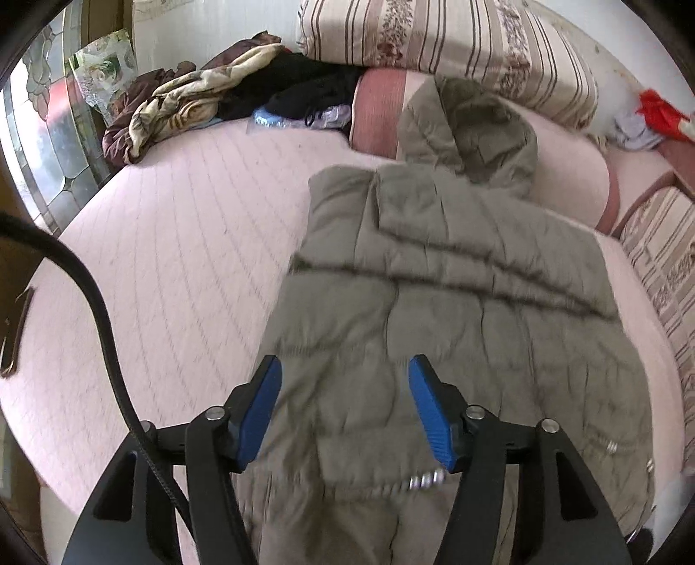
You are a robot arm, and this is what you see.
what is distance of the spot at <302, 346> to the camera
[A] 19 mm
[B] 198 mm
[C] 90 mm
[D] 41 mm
[B] 198 mm
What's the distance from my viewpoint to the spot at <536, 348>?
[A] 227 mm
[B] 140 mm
[A] 227 mm
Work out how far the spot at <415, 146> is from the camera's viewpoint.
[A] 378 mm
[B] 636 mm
[A] 378 mm
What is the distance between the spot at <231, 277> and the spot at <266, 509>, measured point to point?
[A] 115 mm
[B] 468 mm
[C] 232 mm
[C] 232 mm
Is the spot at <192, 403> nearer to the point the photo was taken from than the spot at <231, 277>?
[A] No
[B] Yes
[B] Yes
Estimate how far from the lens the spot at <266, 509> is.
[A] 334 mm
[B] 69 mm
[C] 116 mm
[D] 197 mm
[C] 116 mm
